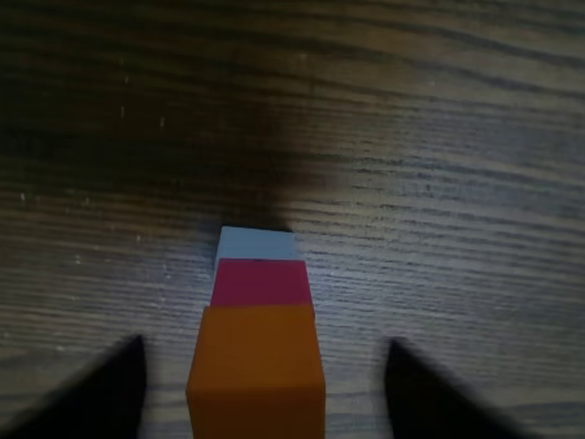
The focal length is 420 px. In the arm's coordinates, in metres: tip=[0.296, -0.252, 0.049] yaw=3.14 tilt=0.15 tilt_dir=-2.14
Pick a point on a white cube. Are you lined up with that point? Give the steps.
White cube: pixel (257, 243)
Going straight down, the gripper lands at: (260, 362)
Offset right in the picture ≈ 0.000 m
Offset up in the picture ≈ 0.009 m
Picture right, in the arm's axes = (cos(yaw), sin(yaw)) = (cos(3.14), sin(3.14)) = (-1.000, 0.002)
Picture up, in the arm's axes = (-sin(yaw), cos(yaw)) = (-0.002, -1.000)
Move = offset right · picture right + offset up · picture up = 0.000 · (-1.000, 0.002) + 0.009 · (-0.002, -1.000) = (0.000, -0.009) m
New position = tip + move = (0.296, -0.252) + (0.000, -0.009) = (0.296, -0.261) m
Distance to move = √(0.000² + (-0.009)²) = 0.009 m
Lined up (within 0.02 m)? 0.009 < 0.02, so yes
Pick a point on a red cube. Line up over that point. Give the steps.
Red cube: pixel (262, 283)
Going straight down, the gripper lands at: (260, 362)
Offset right in the picture ≈ 0.001 m
Offset up in the picture ≈ 0.013 m
Picture right, in the arm's axes = (cos(yaw), sin(yaw)) = (cos(3.14), sin(3.14)) = (-1.000, 0.002)
Picture up, in the arm's axes = (-sin(yaw), cos(yaw)) = (-0.002, -1.000)
Move = offset right · picture right + offset up · picture up = 0.001 · (-1.000, 0.002) + 0.013 · (-0.002, -1.000) = (-0.001, -0.013) m
New position = tip + move = (0.296, -0.252) + (-0.001, -0.013) = (0.295, -0.265) m
Distance to move = √((-0.001)² + (-0.013)²) = 0.013 m
Lined up to begin with (within 0.02 m)? 0.013 < 0.02, so yes
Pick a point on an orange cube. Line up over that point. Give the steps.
Orange cube: pixel (257, 369)
Going straight down, the gripper lands at: (260, 362)
Offset right in the picture ≈ -0.001 m
Offset up in the picture ≈ 0.011 m
Picture right, in the arm's axes = (cos(yaw), sin(yaw)) = (cos(3.14), sin(3.14)) = (-1.000, 0.002)
Picture up, in the arm's axes = (-sin(yaw), cos(yaw)) = (-0.002, -1.000)
Move = offset right · picture right + offset up · picture up = -0.001 · (-1.000, 0.002) + 0.011 · (-0.002, -1.000) = (0.001, -0.011) m
New position = tip + move = (0.296, -0.252) + (0.001, -0.011) = (0.297, -0.263) m
Distance to move = √(0.001² + (-0.011)²) = 0.011 m
Lined up to begin with (within 0.02 m)? 0.011 < 0.02, so yes
